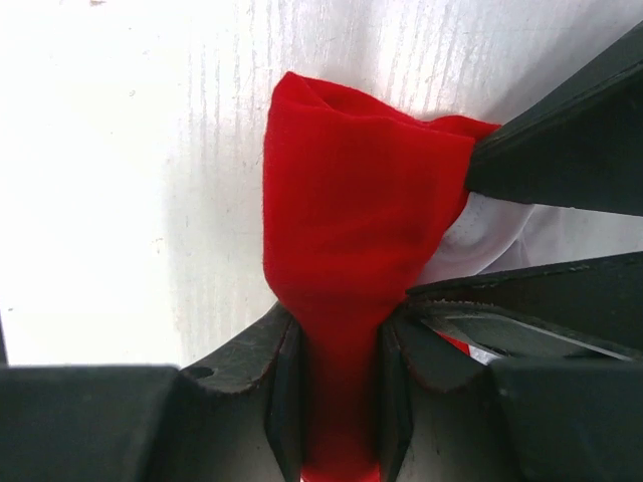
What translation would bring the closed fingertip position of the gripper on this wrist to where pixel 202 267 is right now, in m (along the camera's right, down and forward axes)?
(-0.049, -0.009, 0.008)

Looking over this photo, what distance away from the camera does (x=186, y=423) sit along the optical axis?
1.70 inches

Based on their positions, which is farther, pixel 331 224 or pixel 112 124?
pixel 112 124

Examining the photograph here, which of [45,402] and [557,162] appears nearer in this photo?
[45,402]

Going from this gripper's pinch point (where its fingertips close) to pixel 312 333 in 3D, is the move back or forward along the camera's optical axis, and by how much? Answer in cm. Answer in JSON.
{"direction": "back", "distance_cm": 4.4}

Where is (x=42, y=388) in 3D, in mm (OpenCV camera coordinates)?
(-21, 11, 34)

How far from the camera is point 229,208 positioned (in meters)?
0.149

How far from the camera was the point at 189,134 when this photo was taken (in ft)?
0.459

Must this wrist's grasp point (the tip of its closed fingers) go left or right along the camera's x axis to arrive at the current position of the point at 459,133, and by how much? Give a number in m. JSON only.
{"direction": "right", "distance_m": 0.035}

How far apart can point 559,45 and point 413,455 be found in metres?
0.123

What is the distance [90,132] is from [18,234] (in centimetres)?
4.8

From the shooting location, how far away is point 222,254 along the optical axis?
0.155m

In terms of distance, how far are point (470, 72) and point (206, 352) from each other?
0.448 ft

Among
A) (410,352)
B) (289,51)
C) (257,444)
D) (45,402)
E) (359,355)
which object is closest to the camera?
(45,402)

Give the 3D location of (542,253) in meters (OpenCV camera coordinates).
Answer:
(0.078, 0.004, 0.150)

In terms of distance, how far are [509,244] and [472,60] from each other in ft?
0.198

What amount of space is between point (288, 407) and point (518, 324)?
0.158 feet

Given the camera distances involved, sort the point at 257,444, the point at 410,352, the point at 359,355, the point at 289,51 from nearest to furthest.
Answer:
the point at 257,444, the point at 410,352, the point at 359,355, the point at 289,51

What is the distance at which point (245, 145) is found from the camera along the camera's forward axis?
14.0cm

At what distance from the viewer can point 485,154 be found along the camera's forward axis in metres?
0.121

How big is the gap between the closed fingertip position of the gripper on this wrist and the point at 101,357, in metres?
0.099

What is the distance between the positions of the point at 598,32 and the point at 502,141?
1.85 inches

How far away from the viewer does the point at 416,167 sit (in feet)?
0.338

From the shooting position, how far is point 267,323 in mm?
105

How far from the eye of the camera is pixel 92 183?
0.484 ft

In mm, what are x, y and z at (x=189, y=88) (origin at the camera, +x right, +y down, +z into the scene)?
(-40, -46, 134)

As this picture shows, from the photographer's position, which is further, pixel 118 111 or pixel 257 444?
pixel 118 111
